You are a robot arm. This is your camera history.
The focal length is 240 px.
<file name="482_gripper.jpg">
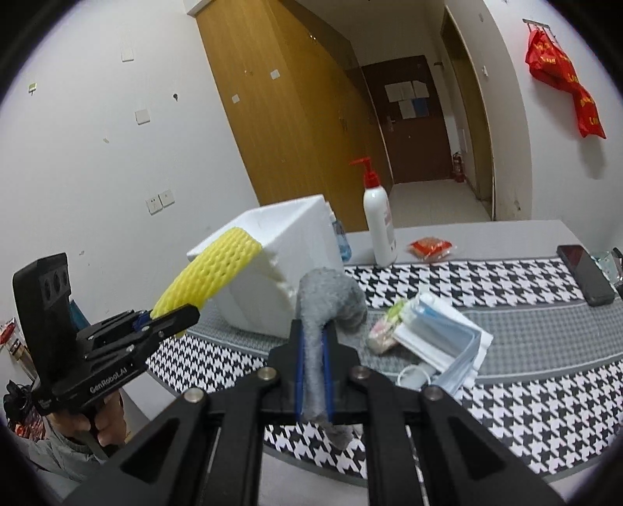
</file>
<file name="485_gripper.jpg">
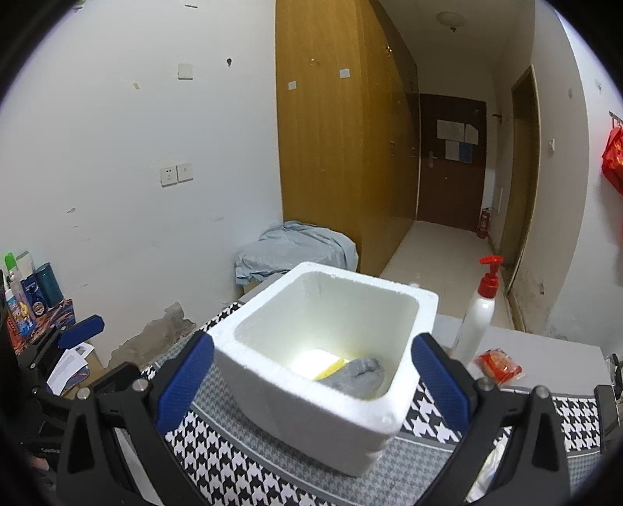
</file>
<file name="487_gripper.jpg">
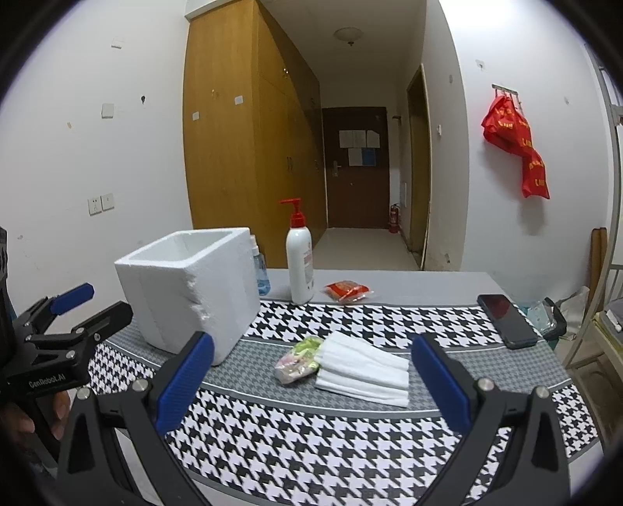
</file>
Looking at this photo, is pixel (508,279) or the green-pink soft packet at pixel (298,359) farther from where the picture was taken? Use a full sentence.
Of pixel (508,279) and the green-pink soft packet at pixel (298,359), the more remote from the camera is pixel (508,279).

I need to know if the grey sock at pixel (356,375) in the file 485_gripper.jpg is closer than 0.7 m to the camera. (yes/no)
yes

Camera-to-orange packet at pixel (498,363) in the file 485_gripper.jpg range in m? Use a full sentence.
The distance between the lens and the orange packet at pixel (498,363) in the file 485_gripper.jpg is 0.275 m.

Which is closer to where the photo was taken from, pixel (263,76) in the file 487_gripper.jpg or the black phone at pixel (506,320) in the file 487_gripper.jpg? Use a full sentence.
Of pixel (263,76) in the file 487_gripper.jpg and the black phone at pixel (506,320) in the file 487_gripper.jpg, the camera is closer to the black phone at pixel (506,320) in the file 487_gripper.jpg.

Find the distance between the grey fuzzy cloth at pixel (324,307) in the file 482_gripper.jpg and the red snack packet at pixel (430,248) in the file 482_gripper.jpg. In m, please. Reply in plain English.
Straight-line distance, the grey fuzzy cloth at pixel (324,307) in the file 482_gripper.jpg to the red snack packet at pixel (430,248) in the file 482_gripper.jpg: 0.359 m.

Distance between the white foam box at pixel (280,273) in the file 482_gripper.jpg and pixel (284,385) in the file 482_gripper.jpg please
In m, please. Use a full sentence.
The segment joining the white foam box at pixel (280,273) in the file 482_gripper.jpg and pixel (284,385) in the file 482_gripper.jpg has a length of 0.210 m.

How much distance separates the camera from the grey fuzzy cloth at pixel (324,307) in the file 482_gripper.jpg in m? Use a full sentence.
In camera coordinates, the grey fuzzy cloth at pixel (324,307) in the file 482_gripper.jpg has a depth of 0.109 m.

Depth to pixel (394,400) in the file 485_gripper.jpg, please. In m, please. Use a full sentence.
From the lens, pixel (394,400) in the file 485_gripper.jpg is about 0.133 m away.

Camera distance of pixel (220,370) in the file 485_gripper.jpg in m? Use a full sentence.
The picture puts pixel (220,370) in the file 485_gripper.jpg at a depth of 0.208 m.

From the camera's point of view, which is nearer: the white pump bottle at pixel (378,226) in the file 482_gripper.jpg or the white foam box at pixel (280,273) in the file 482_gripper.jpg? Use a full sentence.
Between the white pump bottle at pixel (378,226) in the file 482_gripper.jpg and the white foam box at pixel (280,273) in the file 482_gripper.jpg, the one that comes first in depth is the white foam box.

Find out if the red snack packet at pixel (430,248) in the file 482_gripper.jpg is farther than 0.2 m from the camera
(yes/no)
yes

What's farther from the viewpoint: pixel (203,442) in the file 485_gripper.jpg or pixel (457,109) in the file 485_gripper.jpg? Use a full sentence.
Between pixel (203,442) in the file 485_gripper.jpg and pixel (457,109) in the file 485_gripper.jpg, the object deeper in the scene is pixel (457,109) in the file 485_gripper.jpg.

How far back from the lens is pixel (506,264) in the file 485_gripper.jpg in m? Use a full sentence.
Pixel (506,264) in the file 485_gripper.jpg has a depth from the camera of 2.041 m.

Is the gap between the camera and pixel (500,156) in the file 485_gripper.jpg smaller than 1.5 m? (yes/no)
no

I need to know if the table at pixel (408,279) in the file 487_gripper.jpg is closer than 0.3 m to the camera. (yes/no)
no

